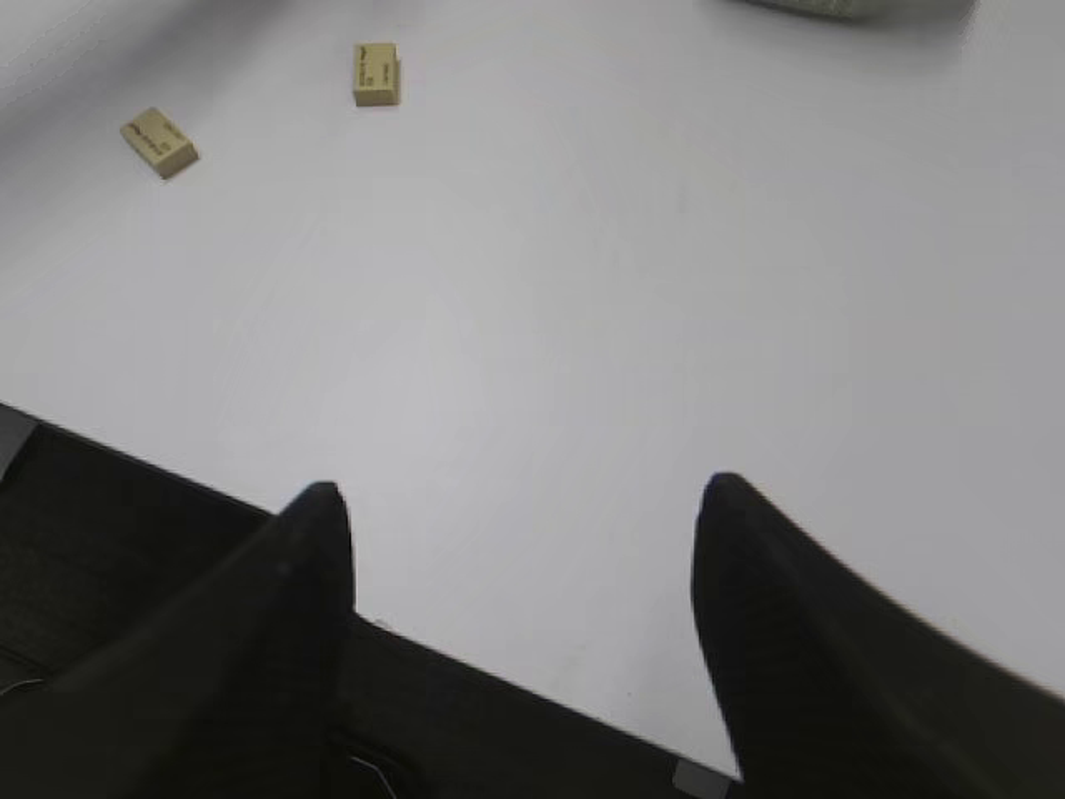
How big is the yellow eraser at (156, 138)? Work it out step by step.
Actual span ≈ 3.3 cm
Opposite edges: (135, 118), (184, 166)
Span in pixels = √((184 − 135)² + (166 − 118)²) = 69 px
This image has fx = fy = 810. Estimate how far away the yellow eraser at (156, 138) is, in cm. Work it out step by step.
Distance from the camera = focal length × actual span ÷ span in pixels = 810 × 3.3 ÷ 69 = 38.7 cm
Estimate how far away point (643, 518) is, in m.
0.330
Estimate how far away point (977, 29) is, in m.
0.447
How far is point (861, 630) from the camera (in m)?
0.079
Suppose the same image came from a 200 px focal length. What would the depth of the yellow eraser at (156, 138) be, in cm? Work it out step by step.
Distance from the camera = focal length × actual span ÷ span in pixels = 200 × 3.3 ÷ 69 = 9.6 cm
